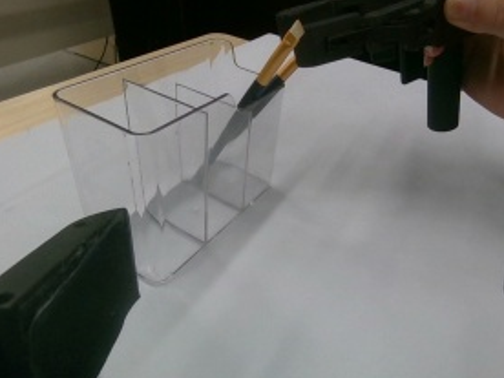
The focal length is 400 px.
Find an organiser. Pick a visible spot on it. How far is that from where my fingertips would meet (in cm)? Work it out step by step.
Where the fingertips would meet: at (317, 219), depth ≈ 11.2 cm
Organiser: at (148, 115), depth ≈ 22.5 cm
Ahead = object depth - fingertip depth = 22.5 - 11.2 = 11.3 cm
Right of the fingertips ≈ -8.5 cm
Down from the fingertips ≈ -5.3 cm
Straight-line distance = √(ahead² + right² + down²) = √(11.3² + (-8.5)² + (-5.3)²) = 15.1 cm
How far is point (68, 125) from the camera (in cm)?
18.5
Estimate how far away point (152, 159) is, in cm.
17.4
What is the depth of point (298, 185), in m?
0.32
